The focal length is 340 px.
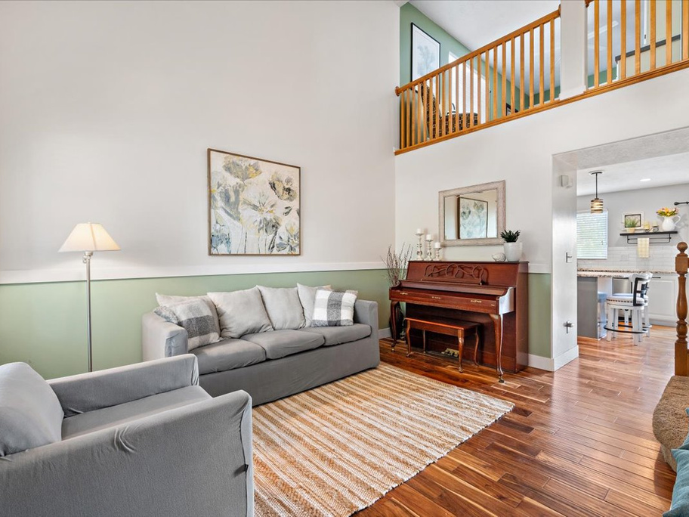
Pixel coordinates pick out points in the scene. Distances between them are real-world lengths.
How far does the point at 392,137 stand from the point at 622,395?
13.0 feet

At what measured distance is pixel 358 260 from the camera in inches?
177

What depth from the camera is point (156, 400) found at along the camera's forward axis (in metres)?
1.73

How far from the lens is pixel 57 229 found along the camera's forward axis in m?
2.63

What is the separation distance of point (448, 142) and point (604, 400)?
3132mm

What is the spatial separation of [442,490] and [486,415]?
91 cm

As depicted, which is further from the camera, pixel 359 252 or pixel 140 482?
pixel 359 252

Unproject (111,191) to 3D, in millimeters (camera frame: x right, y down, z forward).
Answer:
(-1873, -539, 2820)

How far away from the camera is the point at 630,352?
12.9ft

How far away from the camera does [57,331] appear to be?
8.66 feet

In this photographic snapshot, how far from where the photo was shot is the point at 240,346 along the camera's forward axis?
8.63ft

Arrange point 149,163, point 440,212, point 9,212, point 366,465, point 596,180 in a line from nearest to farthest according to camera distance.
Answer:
point 366,465 < point 9,212 < point 149,163 < point 440,212 < point 596,180

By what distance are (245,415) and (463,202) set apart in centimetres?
358

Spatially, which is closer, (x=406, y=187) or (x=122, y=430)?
(x=122, y=430)

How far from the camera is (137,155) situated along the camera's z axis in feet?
9.63

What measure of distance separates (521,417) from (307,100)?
12.4 feet

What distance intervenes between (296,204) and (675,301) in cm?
646

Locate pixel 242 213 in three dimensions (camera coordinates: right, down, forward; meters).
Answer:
(-1.02, -0.46, 3.49)

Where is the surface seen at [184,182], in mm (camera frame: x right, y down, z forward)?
(-1452, -693, 3169)

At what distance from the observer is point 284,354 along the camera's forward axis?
2790 mm

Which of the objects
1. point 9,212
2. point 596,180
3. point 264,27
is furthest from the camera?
point 596,180

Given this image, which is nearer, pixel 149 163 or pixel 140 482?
pixel 140 482

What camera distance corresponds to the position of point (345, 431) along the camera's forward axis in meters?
2.25
